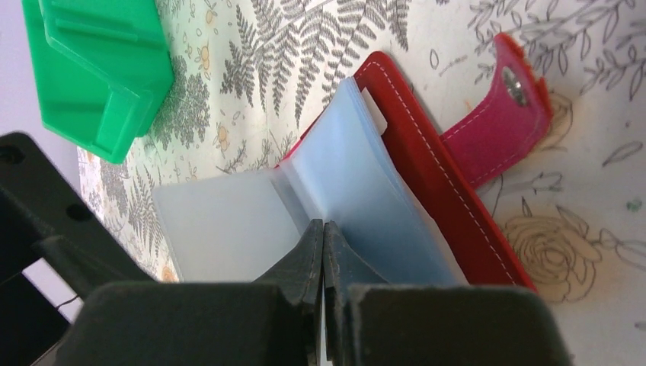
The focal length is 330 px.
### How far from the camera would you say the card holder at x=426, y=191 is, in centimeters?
11.7 centimeters

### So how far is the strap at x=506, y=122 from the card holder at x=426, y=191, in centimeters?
3.4 centimeters

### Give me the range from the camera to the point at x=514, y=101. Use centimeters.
9.5 centimeters

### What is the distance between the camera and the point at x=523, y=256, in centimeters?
10.0 centimeters

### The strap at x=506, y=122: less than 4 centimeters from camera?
No

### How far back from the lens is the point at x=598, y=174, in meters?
0.085 meters

